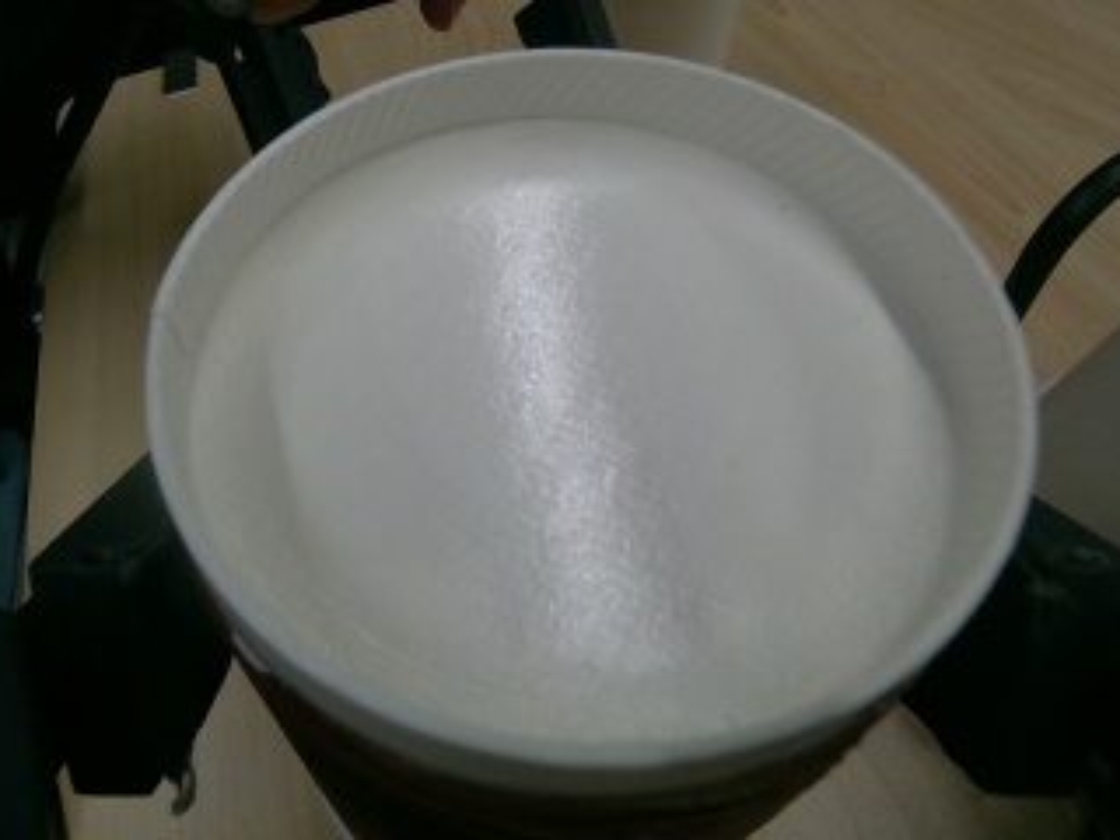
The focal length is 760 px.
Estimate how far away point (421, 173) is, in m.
0.100
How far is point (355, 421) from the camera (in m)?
0.086
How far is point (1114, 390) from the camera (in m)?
0.157
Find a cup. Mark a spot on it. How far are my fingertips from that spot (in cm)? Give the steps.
Where the fingertips would meet: at (537, 478), depth ≈ 11.2 cm
Cup: at (596, 428), depth ≈ 8.4 cm
Forward = object depth − fingertip depth = 8.4 − 11.2 = -2.8 cm
Right of the fingertips ≈ 0.4 cm
Down from the fingertips ≈ -0.7 cm
Total distance = √(forward² + right² + down²) = √((-2.8)² + 0.4² + (-0.7)²) = 2.9 cm
